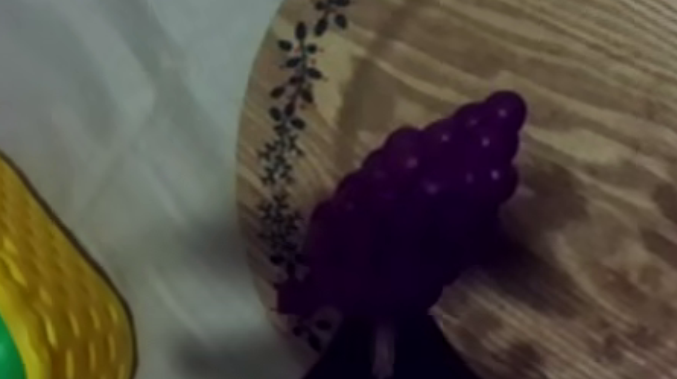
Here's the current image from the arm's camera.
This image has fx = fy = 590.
[request] From the camera, how far is the surface at (28, 76)?
[reply] 14.5 inches
[request] Could you estimate how far the surface at (101, 140) is from the camera?
[reply] 14.0 inches
[request] The surface at (248, 92) is how far from the surface at (218, 203)?
[reply] 2.6 inches
[request] Which is further into the scene, the surface at (29, 11) or the surface at (248, 92)?
[reply] the surface at (29, 11)
[request] Is the gap between the camera and the surface at (108, 11) smaller than 10 inches? Write 1 for yes and 0 for no.
[reply] 0
[request] How far away does the surface at (218, 203) sit from the point where this was shot?
[reply] 13.1 inches
[request] Tell me the distance from the viewpoint to the surface at (168, 293).
[reply] 13.7 inches
